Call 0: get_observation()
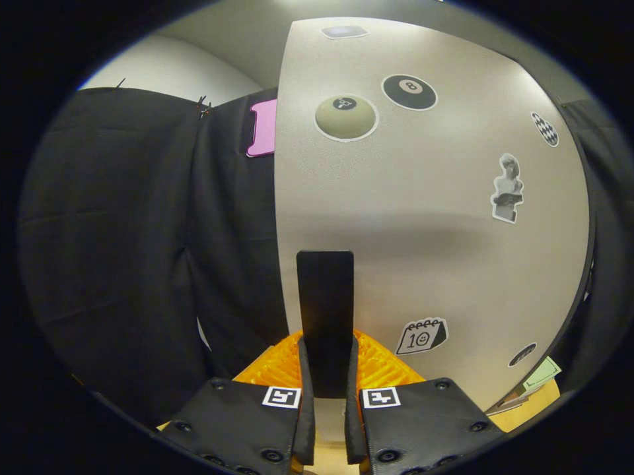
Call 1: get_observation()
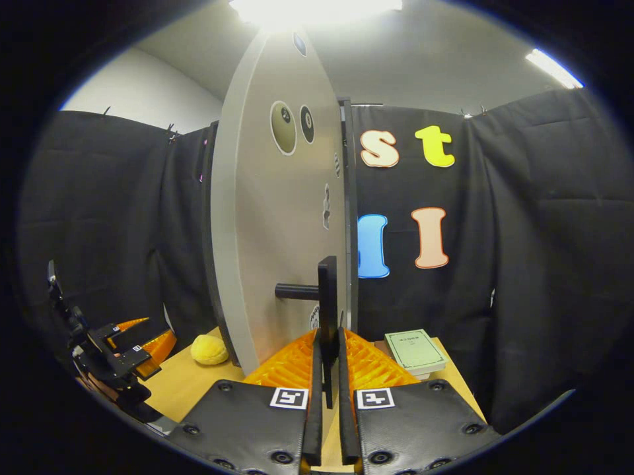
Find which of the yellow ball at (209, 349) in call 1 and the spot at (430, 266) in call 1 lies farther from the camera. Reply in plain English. For the yellow ball at (209, 349) in call 1 versus the spot at (430, 266) in call 1, the deeper object is the spot at (430, 266) in call 1.
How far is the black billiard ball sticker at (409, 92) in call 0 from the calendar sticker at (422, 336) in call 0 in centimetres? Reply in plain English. The actual distance between the black billiard ball sticker at (409, 92) in call 0 and the calendar sticker at (422, 336) in call 0 is close to 23.0 centimeters.
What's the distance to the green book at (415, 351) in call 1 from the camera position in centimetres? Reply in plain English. The depth of the green book at (415, 351) in call 1 is 56.5 centimeters.
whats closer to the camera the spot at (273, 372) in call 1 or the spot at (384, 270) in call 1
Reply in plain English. When the spot at (273, 372) in call 1 and the spot at (384, 270) in call 1 are compared by distance to the camera, the closer is the spot at (273, 372) in call 1.
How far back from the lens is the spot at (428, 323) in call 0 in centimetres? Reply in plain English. The spot at (428, 323) in call 0 is at a depth of 13.7 centimeters.
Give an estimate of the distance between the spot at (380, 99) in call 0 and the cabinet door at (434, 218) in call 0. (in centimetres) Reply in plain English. The real-world distance between the spot at (380, 99) in call 0 and the cabinet door at (434, 218) in call 0 is approximately 11.3 centimeters.
